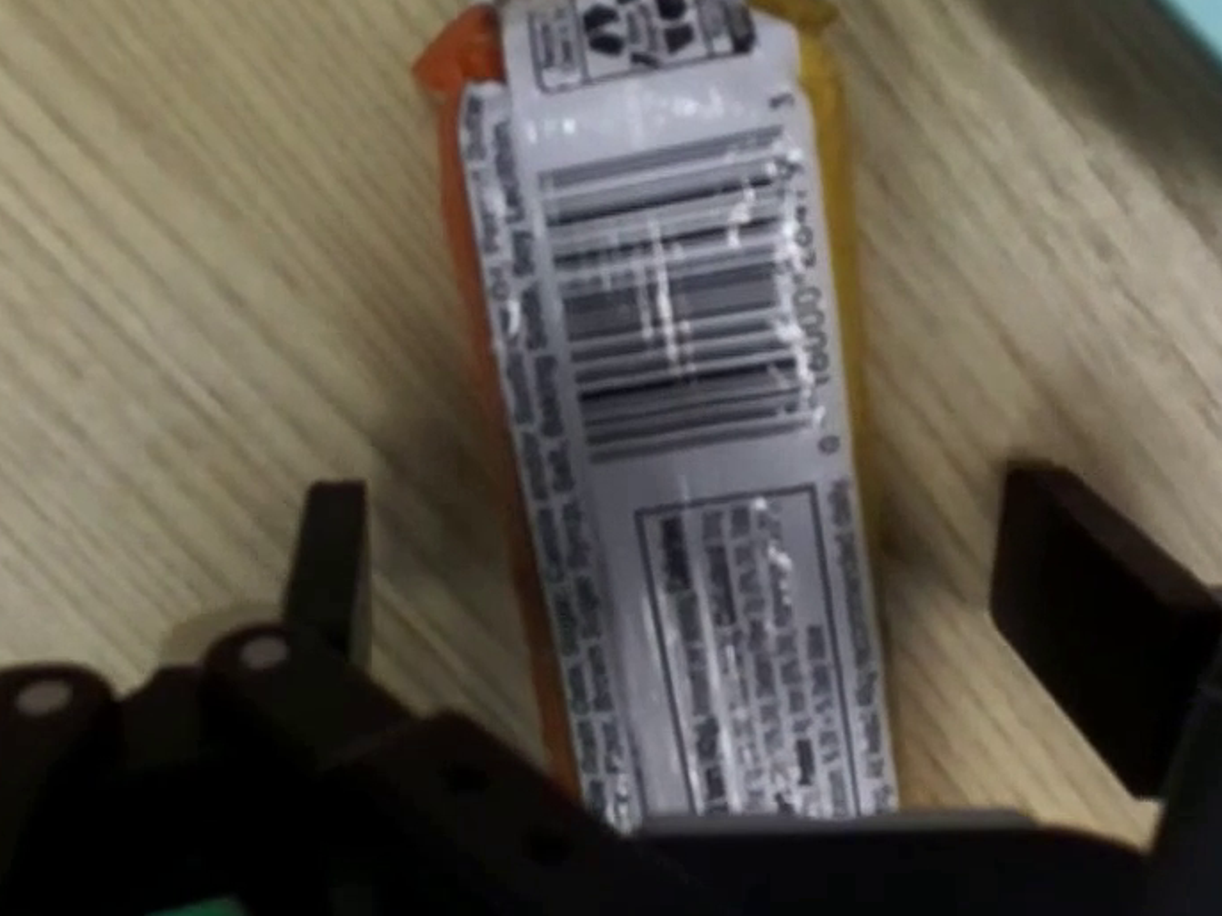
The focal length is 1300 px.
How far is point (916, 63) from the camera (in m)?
0.149
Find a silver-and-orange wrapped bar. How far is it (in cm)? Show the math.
Position in the image: (687, 422)
Edges: (496, 414), (859, 385)
Size in the image = √((859 - 496)² + (414 - 385)²) = 364 px
Real size ≈ 3.8 cm
Distance = focal length × real size / size in the image = 1300 × 3.8 / 364 = 13.6 cm
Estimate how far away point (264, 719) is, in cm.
10.4
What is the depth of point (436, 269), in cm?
16.3
